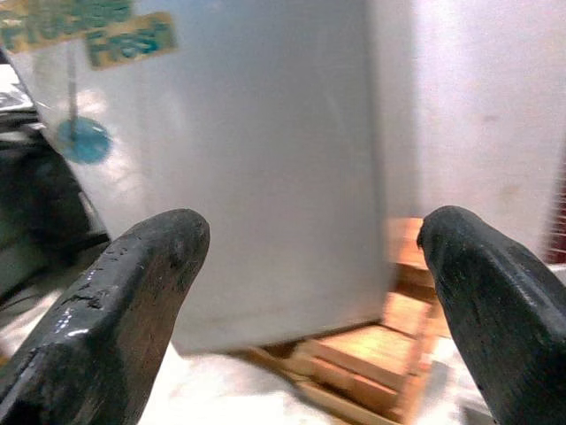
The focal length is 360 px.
does point <235, 409> sit further than 60 inches away from the lens No.
What margin of depth does point <300, 394> have over point <153, 31>? No need to be exact. 17 inches.
depth from camera for point <441, 254>
No need to be exact. 4 inches, roughly.
Tell me the distance from the viewpoint to point <148, 388>. No need to be exact. Point <148, 388> sits about 3 inches away.
depth from camera for point <2, 38>
No need to be exact. That's 16 inches.
Is point <553, 293> nearer than 1.6 inches to the camera or not? No.
